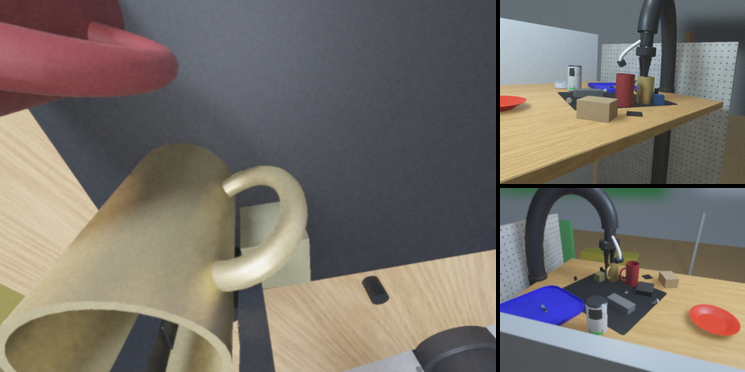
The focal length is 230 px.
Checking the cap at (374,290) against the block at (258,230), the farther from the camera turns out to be the cap.
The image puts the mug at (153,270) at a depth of 6.3 centimeters.
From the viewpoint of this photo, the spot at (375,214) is 17.3 centimeters away.
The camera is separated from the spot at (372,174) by 15.5 centimeters.
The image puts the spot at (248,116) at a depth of 13.2 centimeters.
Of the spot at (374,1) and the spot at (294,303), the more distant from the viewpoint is the spot at (294,303).
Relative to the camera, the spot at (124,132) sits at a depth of 13.5 centimeters.
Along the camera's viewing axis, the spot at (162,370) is 7.2 centimeters out.
